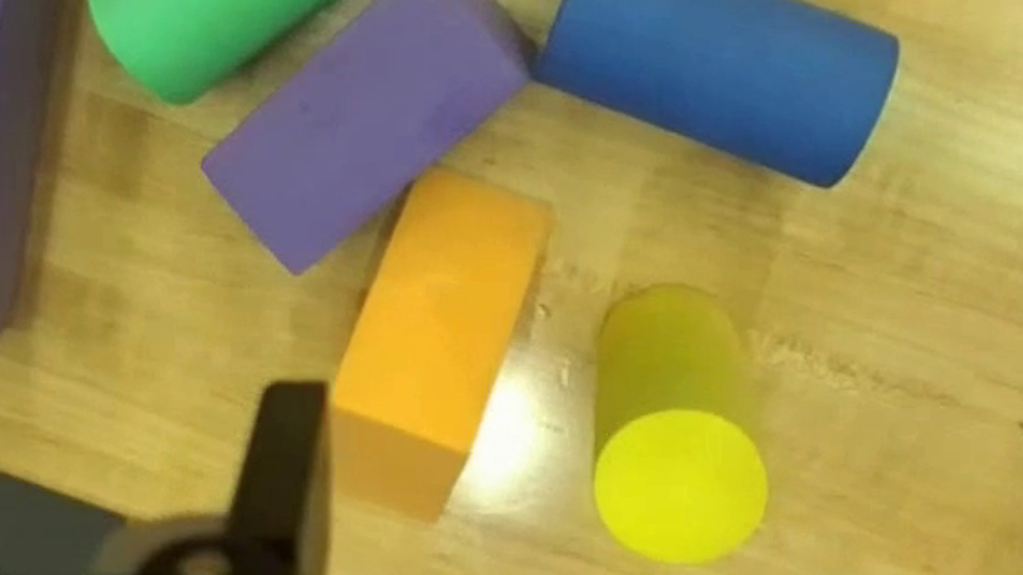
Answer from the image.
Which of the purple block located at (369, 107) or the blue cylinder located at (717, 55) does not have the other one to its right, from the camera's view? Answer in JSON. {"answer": "the blue cylinder"}
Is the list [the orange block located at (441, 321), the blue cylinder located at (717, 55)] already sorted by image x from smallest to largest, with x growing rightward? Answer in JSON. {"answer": "yes"}
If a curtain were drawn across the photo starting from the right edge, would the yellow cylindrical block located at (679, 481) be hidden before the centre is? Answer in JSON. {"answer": "yes"}
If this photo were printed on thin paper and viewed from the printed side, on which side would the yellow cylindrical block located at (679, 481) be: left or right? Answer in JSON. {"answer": "right"}
